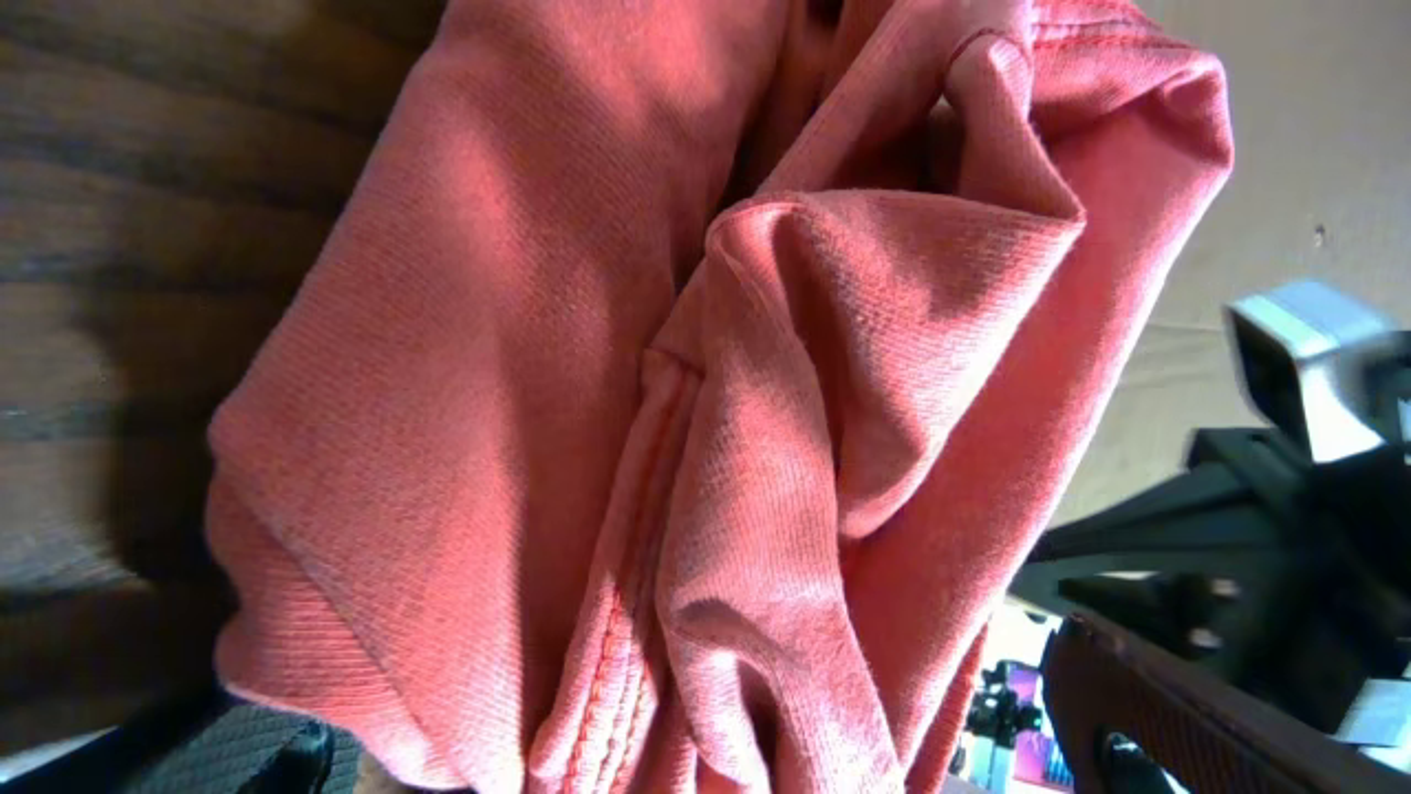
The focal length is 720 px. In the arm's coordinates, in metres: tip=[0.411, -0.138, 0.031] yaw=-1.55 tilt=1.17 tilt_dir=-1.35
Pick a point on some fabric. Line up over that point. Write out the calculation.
Fabric: pixel (658, 415)
Spot straight below the gripper: (703, 651)
Offset right in the picture ≈ 0.000 m
Offset up in the picture ≈ 0.033 m
Picture right, in the arm's axes = (cos(yaw), sin(yaw)) = (cos(-1.55), sin(-1.55)) = (0.021, -1.000)
Picture up, in the arm's axes = (-sin(yaw), cos(yaw)) = (1.000, 0.021)
Move = offset right * picture right + offset up * picture up = 0.000 * (0.021, -1.000) + 0.033 * (1.000, 0.021) = (0.033, 0.001) m
Target = tip + move = (0.411, -0.138) + (0.033, 0.001) = (0.444, -0.137) m
Length of the move = sqrt(0.033^2 + 0.001^2) = 0.033 m
Already lined up (within 0.02 m)? 0.033 >= 0.02, so no
